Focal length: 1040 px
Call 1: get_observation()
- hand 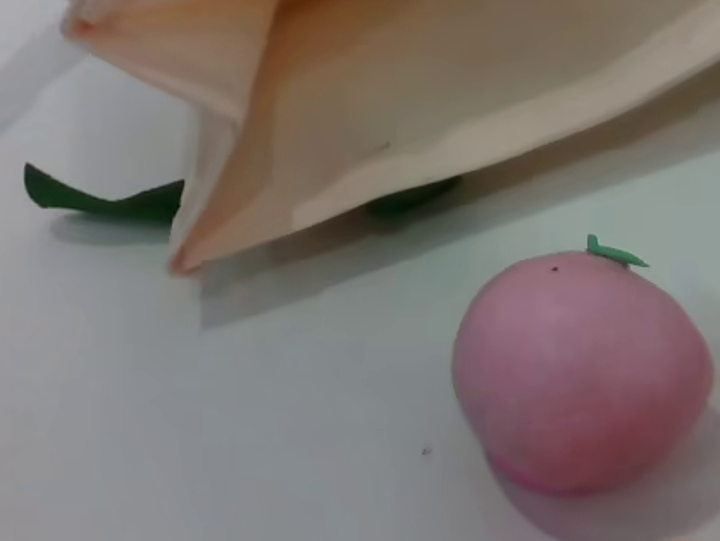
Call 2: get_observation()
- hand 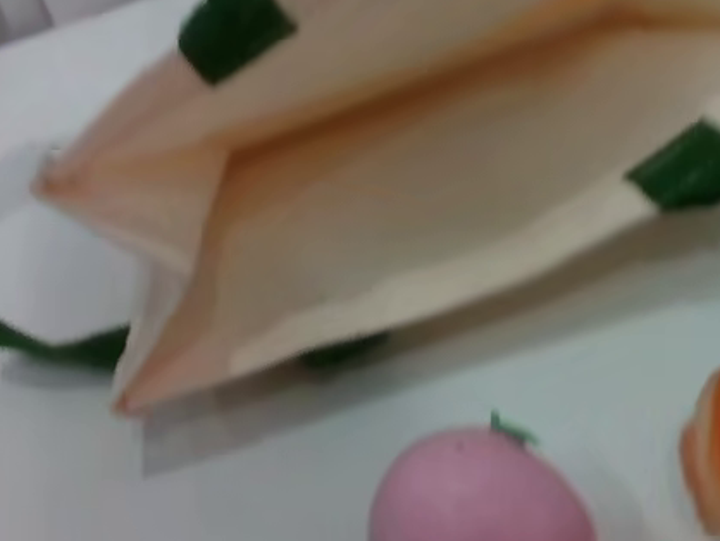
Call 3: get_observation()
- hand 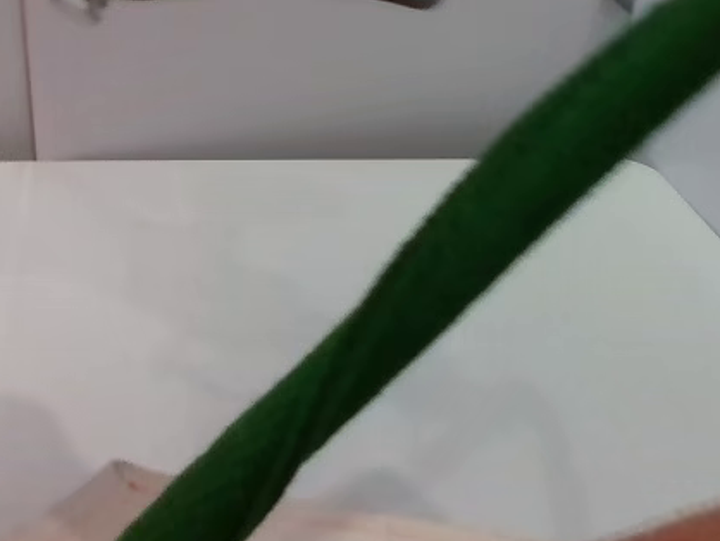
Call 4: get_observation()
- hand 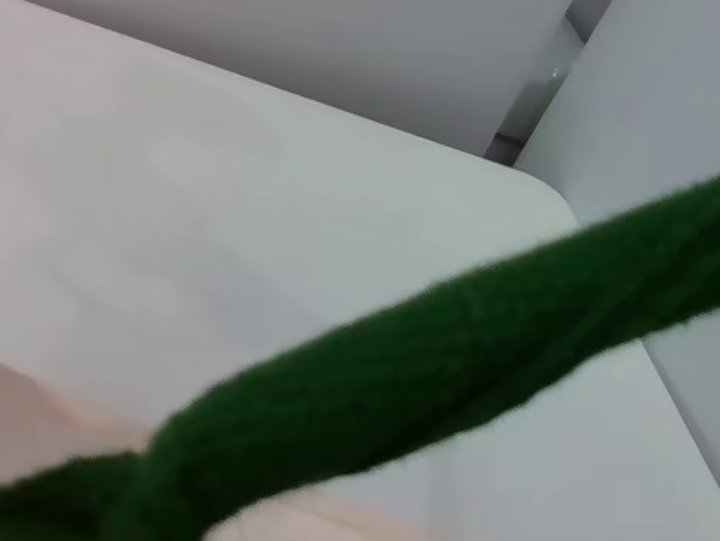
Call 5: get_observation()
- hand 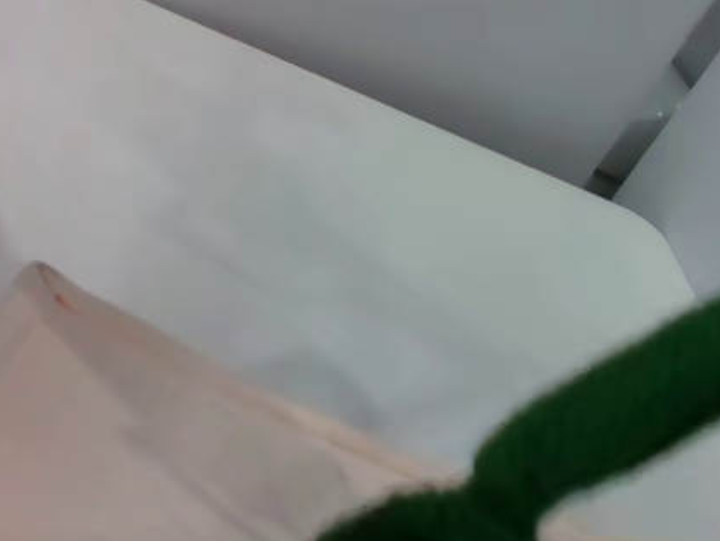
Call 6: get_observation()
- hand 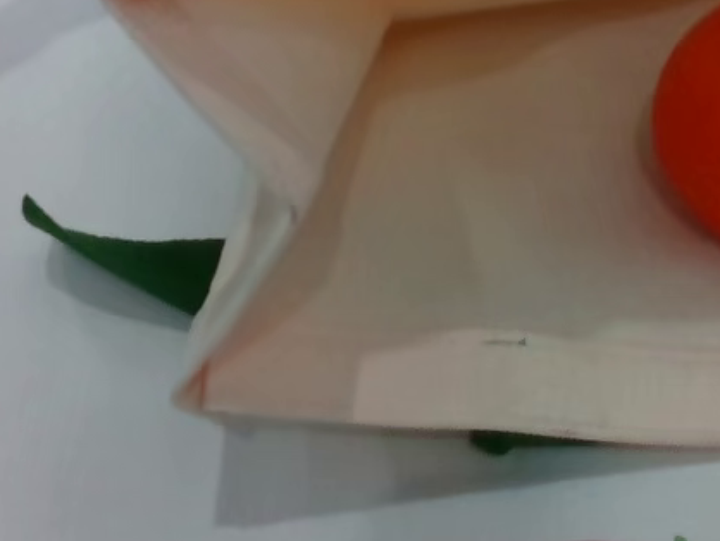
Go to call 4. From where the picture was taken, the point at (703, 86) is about 59.8 centimetres away.
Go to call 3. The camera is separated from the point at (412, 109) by 75.5 centimetres.
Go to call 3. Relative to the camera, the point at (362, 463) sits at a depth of 45.0 centimetres.
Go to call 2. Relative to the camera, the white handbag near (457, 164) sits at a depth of 46.5 centimetres.
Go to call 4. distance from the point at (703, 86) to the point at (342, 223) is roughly 23.1 centimetres
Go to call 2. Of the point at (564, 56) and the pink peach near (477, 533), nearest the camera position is the pink peach near (477, 533).
